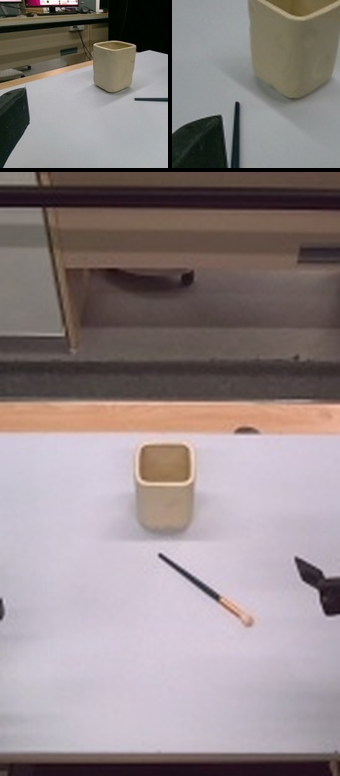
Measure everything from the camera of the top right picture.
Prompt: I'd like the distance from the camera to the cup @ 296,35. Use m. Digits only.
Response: 0.283

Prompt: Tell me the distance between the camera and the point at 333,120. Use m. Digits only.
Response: 0.321

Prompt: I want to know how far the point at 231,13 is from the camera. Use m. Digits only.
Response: 0.502

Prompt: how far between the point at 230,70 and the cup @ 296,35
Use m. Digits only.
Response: 0.132

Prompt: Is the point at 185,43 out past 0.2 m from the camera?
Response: yes

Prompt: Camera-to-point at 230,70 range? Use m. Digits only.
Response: 0.393

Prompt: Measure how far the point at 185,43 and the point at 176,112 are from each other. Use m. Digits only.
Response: 0.129

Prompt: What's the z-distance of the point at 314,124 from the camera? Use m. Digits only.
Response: 0.318

